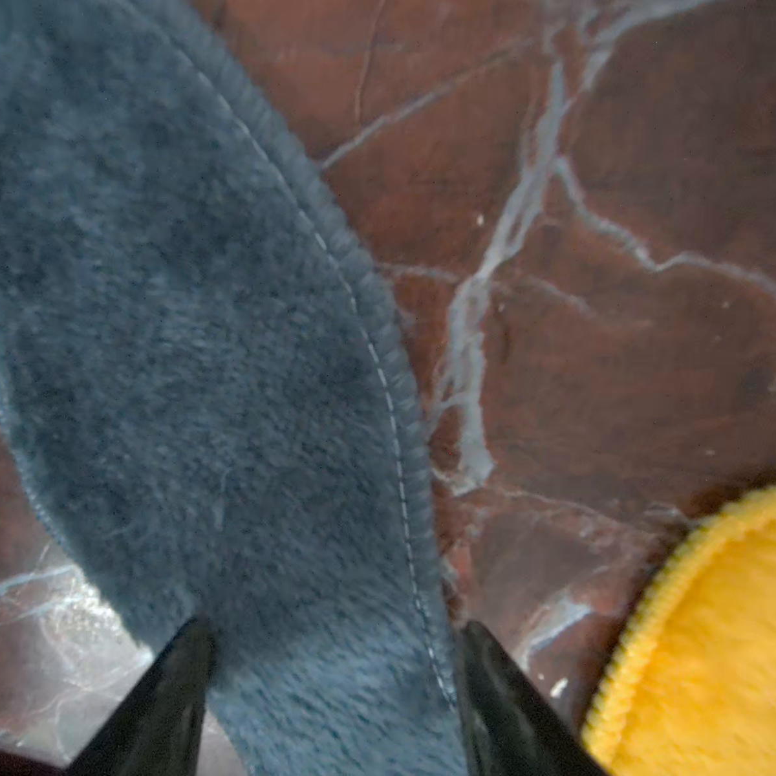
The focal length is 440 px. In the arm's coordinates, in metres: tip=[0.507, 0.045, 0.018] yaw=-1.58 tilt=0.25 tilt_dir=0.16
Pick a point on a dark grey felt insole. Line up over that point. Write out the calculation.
Dark grey felt insole: at (181, 311)
Spot straight below the gripper: (331, 632)
Offset right in the picture ≈ -0.030 m
Offset up in the picture ≈ 0.066 m
Picture right, in the arm's axes = (cos(yaw), sin(yaw)) = (cos(-1.58), sin(-1.58)) = (-0.009, -1.000)
Picture up, in the arm's axes = (-sin(yaw), cos(yaw)) = (1.000, -0.009)
Move = offset right × picture right + offset up × picture up = -0.030 × (-0.009, -1.000) + 0.066 × (1.000, -0.009) = (0.066, 0.029) m
Target = tip + move = (0.507, 0.045) + (0.066, 0.029) = (0.573, 0.074) m
Distance to move = √(0.066² + 0.029²) = 0.072 m
Lined up before the move (within 0.02 m)? 0.072 ≥ 0.02, so no
